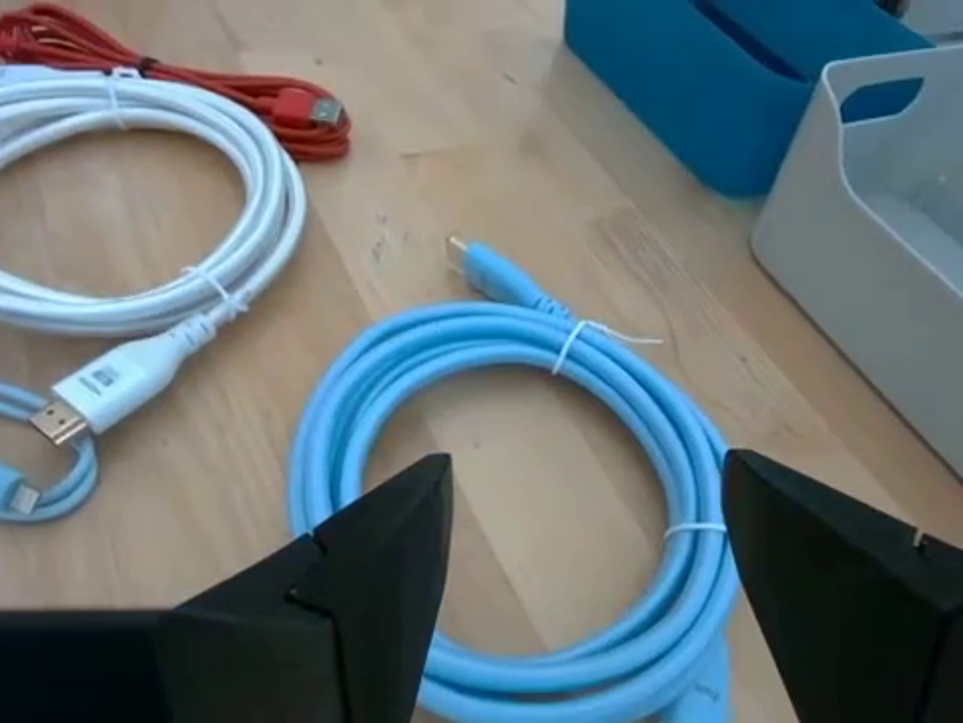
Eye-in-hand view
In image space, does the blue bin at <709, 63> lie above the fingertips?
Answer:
Yes.
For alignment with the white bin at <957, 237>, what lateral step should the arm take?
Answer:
Right: 21.3 centimeters.
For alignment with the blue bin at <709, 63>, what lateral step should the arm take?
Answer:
Right: 7.5 centimeters.
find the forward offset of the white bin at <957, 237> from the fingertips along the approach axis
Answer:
About 23.9 centimeters.
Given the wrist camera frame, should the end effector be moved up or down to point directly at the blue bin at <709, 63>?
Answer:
Up.
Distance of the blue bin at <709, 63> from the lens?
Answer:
About 29.8 centimeters.
